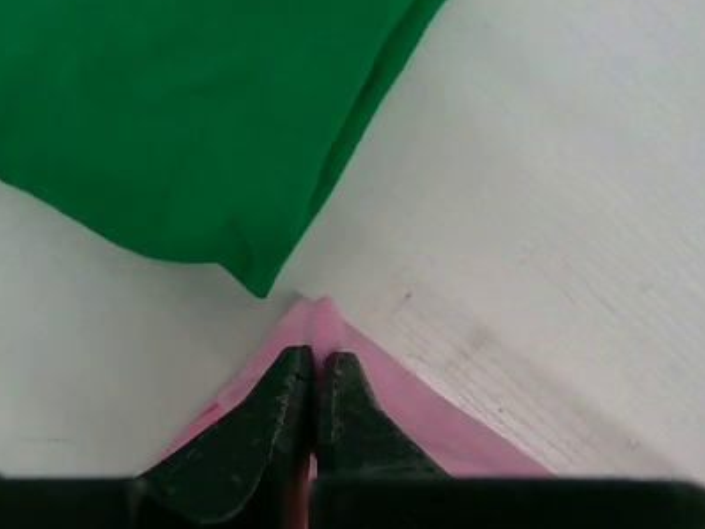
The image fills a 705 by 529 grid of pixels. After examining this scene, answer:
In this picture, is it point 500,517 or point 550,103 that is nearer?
point 500,517

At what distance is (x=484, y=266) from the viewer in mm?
270

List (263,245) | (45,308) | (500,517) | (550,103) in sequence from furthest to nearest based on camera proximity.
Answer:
(550,103) > (45,308) > (263,245) > (500,517)

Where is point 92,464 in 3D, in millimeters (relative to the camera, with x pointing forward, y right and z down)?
(251, -95, 74)

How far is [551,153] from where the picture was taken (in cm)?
27.8

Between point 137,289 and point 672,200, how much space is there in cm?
21.2

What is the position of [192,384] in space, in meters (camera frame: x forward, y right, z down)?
(0.257, -0.060, 0.045)

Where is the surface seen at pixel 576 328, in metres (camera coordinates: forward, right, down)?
(0.269, 0.087, 0.025)

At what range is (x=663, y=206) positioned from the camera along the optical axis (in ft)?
0.911

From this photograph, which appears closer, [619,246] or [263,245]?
[263,245]

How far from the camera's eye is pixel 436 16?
0.282 metres

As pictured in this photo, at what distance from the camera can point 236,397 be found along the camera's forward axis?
0.257 meters

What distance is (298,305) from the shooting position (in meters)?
0.262

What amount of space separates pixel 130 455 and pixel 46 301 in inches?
2.58

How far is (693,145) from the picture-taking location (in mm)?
282

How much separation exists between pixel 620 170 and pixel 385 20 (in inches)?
4.43

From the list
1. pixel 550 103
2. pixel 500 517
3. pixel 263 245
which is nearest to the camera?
pixel 500 517

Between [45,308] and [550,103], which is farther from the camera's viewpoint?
[550,103]

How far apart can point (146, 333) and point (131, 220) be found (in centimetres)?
4.7

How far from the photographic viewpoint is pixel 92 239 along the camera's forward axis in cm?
26.2

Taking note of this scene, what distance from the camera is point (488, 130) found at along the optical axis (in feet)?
0.910

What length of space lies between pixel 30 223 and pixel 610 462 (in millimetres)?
238

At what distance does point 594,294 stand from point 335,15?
0.143m
